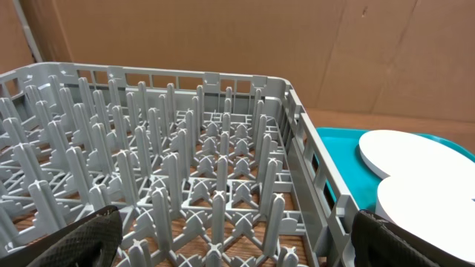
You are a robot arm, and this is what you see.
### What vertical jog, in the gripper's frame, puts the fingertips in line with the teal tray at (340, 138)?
0.144 m down

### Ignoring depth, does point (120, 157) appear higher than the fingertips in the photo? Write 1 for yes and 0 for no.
1

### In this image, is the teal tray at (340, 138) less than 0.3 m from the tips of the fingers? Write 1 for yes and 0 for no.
0

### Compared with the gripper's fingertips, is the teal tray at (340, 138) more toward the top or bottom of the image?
top

